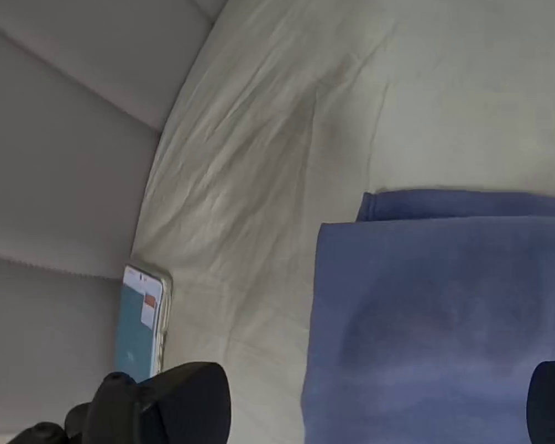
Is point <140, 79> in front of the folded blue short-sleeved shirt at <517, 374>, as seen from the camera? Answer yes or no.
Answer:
No
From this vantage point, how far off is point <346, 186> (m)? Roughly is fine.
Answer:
0.21 meters
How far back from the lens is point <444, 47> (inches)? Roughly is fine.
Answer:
8 inches
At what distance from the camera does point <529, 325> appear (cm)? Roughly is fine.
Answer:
12 centimeters
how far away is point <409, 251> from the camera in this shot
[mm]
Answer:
164 millimeters
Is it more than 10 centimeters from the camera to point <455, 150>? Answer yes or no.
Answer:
Yes
